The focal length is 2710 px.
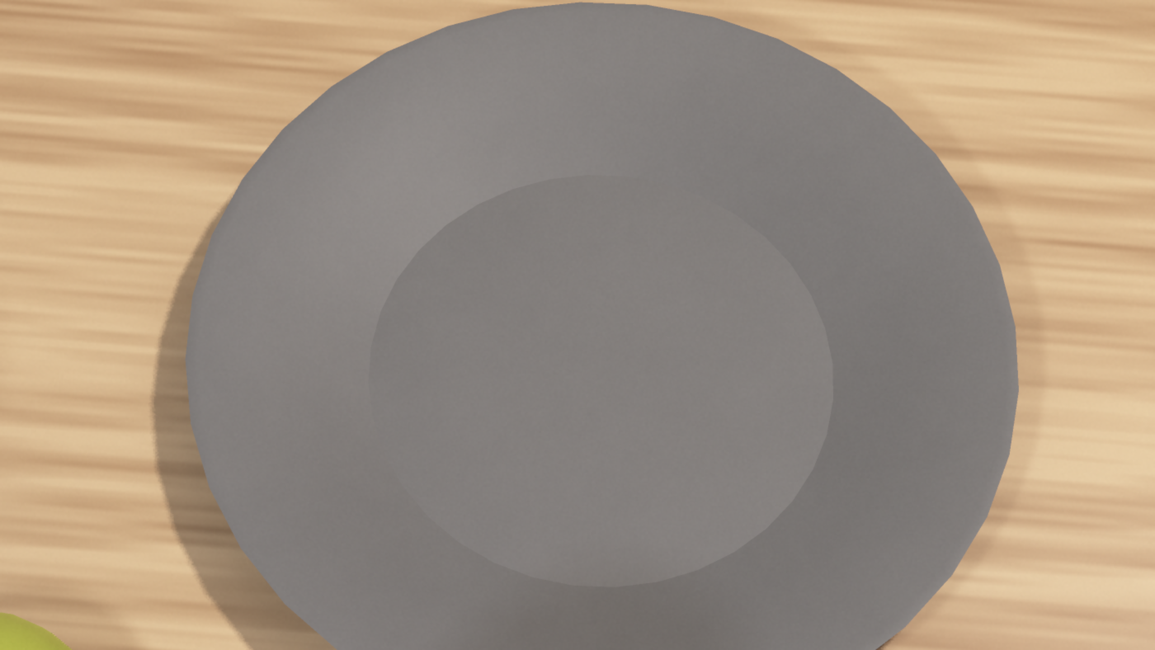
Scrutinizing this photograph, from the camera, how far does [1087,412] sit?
686 millimetres

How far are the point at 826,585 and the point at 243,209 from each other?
17.5 centimetres

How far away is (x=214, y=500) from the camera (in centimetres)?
66.9

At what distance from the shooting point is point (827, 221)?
700mm

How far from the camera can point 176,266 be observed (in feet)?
2.30

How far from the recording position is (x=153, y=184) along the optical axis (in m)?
0.71

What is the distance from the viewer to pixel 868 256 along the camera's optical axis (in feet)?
2.28

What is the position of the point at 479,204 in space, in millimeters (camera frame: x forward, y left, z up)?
(706, 25, 31)

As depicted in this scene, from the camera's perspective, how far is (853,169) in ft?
2.30

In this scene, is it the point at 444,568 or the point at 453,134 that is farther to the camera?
the point at 453,134

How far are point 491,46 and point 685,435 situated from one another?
0.390 ft

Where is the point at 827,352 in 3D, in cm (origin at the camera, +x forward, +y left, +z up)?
(68.8, -6.3, -0.7)

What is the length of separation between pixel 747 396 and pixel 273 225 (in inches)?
5.02

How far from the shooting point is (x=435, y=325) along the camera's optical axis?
68.9 cm

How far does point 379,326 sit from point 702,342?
82 millimetres

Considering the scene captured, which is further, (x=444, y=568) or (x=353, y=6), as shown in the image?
(x=353, y=6)

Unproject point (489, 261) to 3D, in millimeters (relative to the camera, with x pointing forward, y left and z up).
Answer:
(698, 23, 16)

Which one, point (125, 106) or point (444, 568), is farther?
point (125, 106)

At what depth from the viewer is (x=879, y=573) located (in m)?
0.65

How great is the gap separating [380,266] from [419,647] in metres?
0.11
